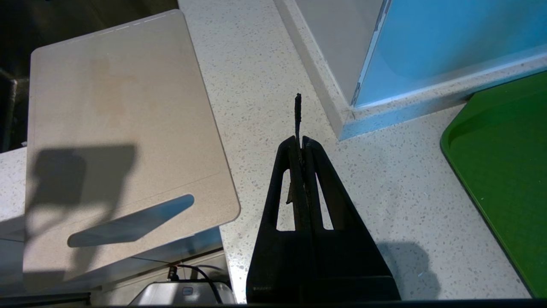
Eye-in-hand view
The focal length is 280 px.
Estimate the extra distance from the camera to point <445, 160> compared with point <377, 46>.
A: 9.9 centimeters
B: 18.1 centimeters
A: 9.9 centimeters
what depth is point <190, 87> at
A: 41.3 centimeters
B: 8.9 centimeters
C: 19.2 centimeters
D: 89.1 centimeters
A: 41.3 centimeters
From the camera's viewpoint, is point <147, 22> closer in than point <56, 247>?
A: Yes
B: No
B: No
